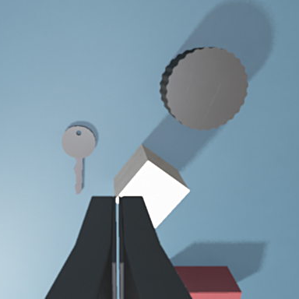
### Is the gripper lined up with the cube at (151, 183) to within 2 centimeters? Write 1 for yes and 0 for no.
0

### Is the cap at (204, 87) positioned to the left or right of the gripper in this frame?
Right

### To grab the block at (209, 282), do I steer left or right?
Right

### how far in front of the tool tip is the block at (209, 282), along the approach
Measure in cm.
10.5 centimeters

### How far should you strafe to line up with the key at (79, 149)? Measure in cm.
Left 2.9 centimeters

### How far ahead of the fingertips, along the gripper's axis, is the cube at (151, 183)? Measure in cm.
8.3 centimeters

